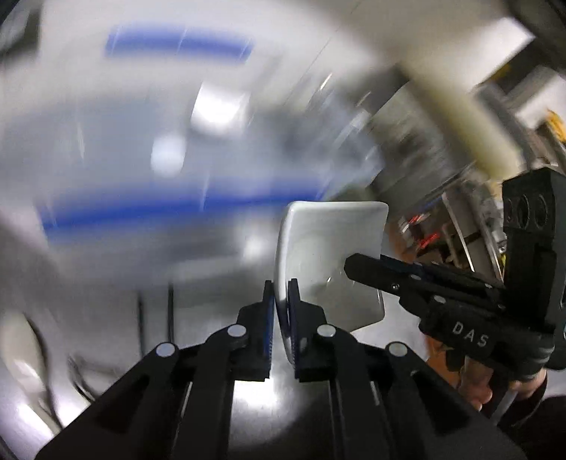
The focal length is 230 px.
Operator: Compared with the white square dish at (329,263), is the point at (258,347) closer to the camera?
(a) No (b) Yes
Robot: b
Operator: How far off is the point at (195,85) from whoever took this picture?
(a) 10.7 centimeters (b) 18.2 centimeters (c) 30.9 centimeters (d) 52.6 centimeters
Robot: c
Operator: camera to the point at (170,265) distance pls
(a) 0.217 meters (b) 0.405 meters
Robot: a
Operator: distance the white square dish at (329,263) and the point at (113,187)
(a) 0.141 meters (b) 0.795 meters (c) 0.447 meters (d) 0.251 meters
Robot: d
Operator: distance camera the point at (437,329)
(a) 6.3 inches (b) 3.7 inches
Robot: b
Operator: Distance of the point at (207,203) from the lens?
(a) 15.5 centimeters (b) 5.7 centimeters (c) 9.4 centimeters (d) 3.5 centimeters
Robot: a
